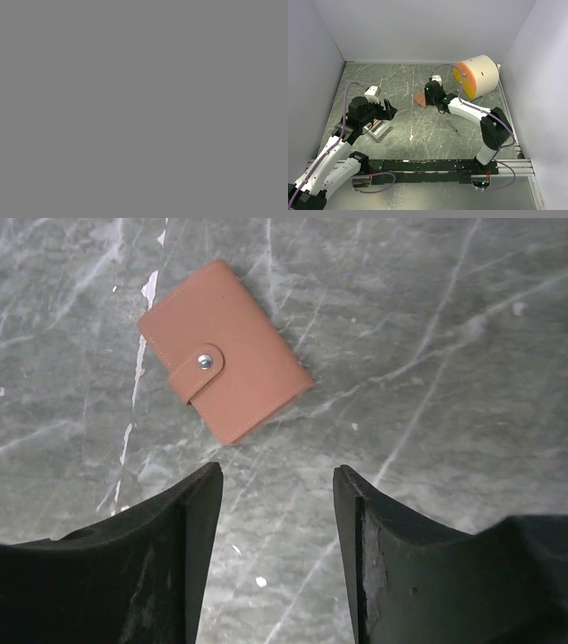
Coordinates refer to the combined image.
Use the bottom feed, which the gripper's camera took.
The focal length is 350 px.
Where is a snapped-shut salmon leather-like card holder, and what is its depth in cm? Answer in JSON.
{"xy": [223, 388], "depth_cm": 22.9}
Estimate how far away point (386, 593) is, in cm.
7.2
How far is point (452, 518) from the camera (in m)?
0.25
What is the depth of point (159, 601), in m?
0.08
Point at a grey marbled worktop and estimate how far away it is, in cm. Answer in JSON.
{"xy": [444, 351], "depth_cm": 24.4}
